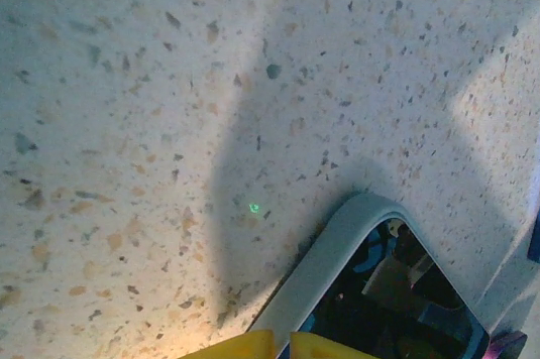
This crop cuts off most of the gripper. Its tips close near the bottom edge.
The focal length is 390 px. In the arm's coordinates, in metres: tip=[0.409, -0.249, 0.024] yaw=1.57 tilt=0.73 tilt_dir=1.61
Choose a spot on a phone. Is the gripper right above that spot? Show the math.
Phone: at (396, 300)
Going straight down, the gripper lands at: (249, 326)
Offset right in the image ≈ 0.046 m
Offset up in the image ≈ -0.007 m (as if seen from straight overhead; perspective puts the point's pixel above the landing spot)
Image right, in the arm's axes = (cos(yaw), sin(yaw)) = (cos(1.57), sin(1.57)) = (0.001, 1.000)
Image up, in the arm's axes = (-sin(yaw), cos(yaw)) = (-1.000, 0.001)
Move = offset right × image right + offset up × image up = 0.046 × (0.001, 1.000) + (-0.007) × (-1.000, 0.001) = (0.007, 0.046) m
Target = tip + move = (0.409, -0.249) + (0.007, 0.046) = (0.416, -0.203) m
Distance to move = √(0.007² + 0.046²) = 0.047 m
Lined up (within 0.02 m)? 0.047 ≥ 0.02, so no
